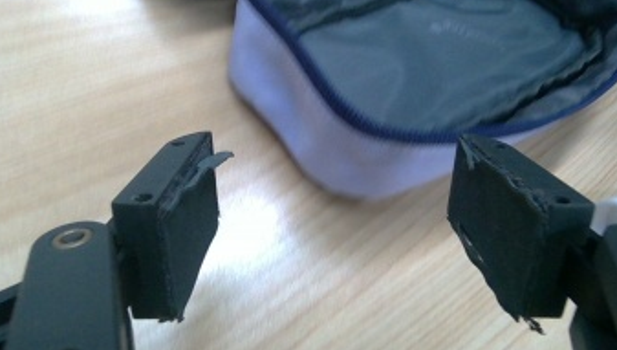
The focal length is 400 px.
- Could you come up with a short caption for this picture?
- Gripper approaching an open zippered case
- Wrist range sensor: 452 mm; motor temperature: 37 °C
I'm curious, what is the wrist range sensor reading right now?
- The wrist range sensor reads 452 mm.
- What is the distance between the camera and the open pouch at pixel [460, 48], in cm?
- approx. 21.6 cm
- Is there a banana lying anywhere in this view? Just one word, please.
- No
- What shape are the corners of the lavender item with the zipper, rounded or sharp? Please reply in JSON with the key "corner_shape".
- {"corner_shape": "rounded"}
